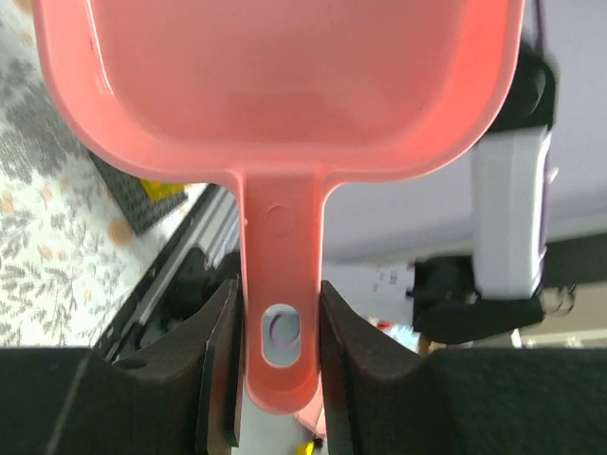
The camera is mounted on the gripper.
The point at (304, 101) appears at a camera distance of 5.0 inches.
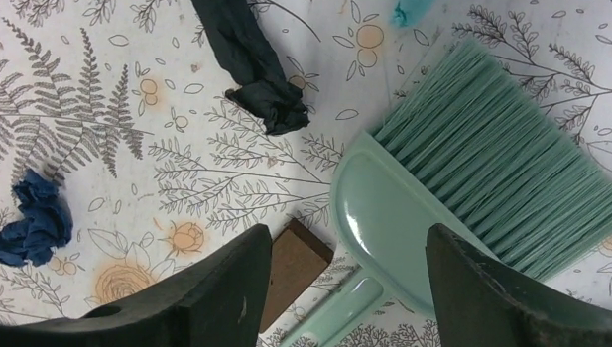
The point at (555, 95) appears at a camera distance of 7.5 inches.
